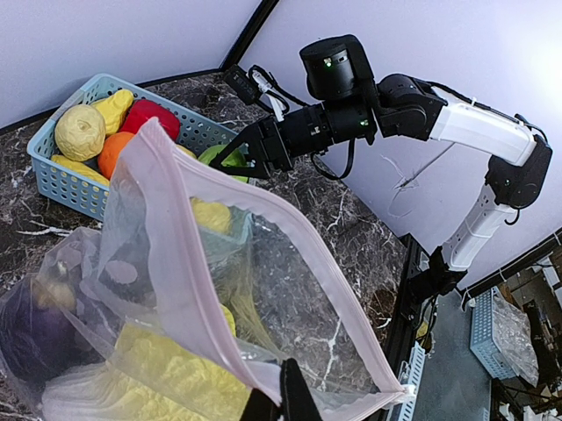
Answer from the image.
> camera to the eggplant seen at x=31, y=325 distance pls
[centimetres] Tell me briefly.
The eggplant seen at x=31, y=325 sits about 21.9 cm away.
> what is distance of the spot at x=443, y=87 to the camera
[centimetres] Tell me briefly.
The camera is 33.5 cm from the spot at x=443, y=87.
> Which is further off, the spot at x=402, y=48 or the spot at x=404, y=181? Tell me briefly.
the spot at x=404, y=181
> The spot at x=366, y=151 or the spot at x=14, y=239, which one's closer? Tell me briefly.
The spot at x=14, y=239, I think.
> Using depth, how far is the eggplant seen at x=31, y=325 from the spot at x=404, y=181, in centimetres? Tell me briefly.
My estimate is 83.1 cm.
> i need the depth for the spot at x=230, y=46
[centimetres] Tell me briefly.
Roughly 75.4 cm from the viewpoint.
